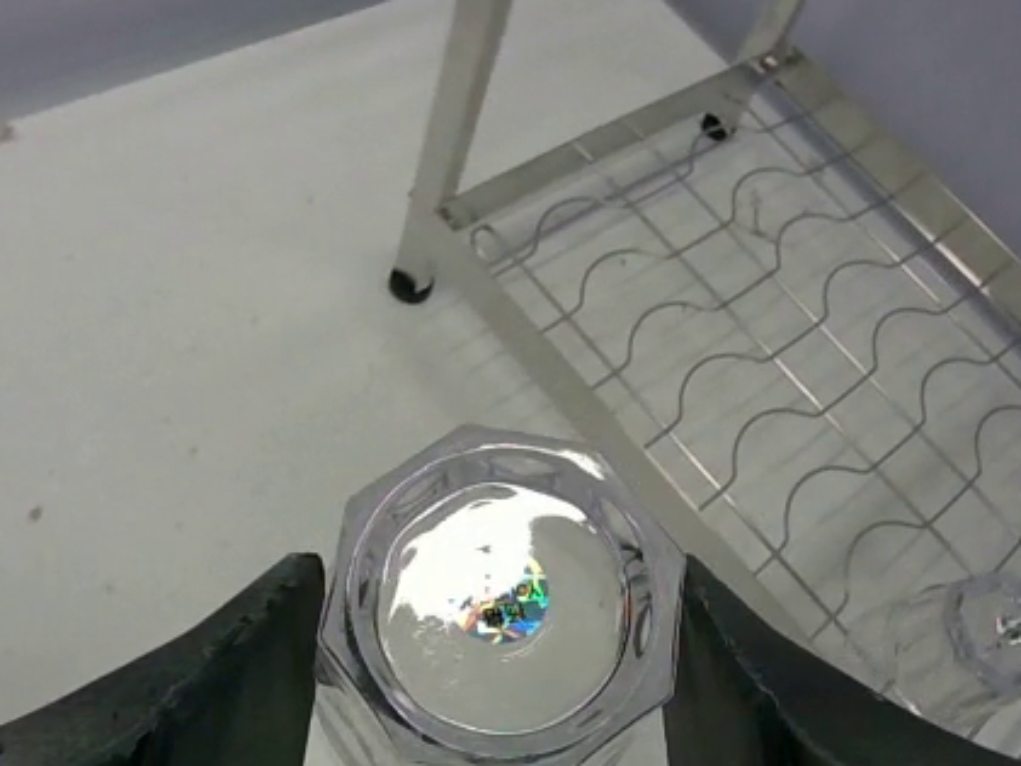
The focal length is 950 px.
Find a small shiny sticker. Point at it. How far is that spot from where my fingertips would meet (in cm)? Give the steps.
Where the fingertips would meet: at (486, 626), depth ≈ 14.8 cm
Small shiny sticker: at (505, 619), depth ≈ 11.1 cm
Ahead = object depth - fingertip depth = 11.1 - 14.8 = -3.7 cm
Right of the fingertips ≈ 0.4 cm
Down from the fingertips ≈ -0.7 cm
Straight-line distance = √(ahead² + right² + down²) = √((-3.7)² + 0.4² + (-0.7)²) = 3.8 cm
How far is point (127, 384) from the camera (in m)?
0.444
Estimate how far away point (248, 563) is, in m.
0.421
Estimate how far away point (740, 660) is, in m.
0.101
